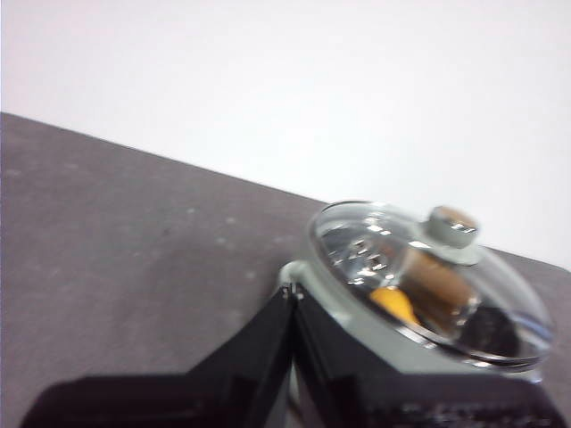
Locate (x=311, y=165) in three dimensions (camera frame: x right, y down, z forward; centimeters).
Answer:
(4.2, -10.5, 85.8)

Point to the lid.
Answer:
[427, 275]

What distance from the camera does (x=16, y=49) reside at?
0.67 meters

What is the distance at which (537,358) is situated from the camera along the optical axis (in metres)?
0.33

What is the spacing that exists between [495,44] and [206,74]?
1.801ft

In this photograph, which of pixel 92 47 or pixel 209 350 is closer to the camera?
pixel 209 350

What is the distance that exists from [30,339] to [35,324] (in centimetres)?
1.7

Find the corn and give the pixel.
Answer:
[393, 302]

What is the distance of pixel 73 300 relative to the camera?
0.39 m

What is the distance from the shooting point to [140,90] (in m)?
0.73

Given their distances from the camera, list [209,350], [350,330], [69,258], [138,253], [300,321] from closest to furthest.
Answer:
[300,321] < [350,330] < [209,350] < [69,258] < [138,253]

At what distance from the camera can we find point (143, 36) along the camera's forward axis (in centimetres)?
69.4

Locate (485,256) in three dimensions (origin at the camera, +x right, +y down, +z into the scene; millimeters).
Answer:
(216, 47, 455)

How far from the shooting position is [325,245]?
36.2 cm

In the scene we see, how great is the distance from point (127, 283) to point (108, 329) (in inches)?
2.79

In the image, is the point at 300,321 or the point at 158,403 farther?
the point at 300,321

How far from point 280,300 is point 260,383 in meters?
0.04

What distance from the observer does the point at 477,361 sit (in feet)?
0.94

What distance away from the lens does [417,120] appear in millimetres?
838
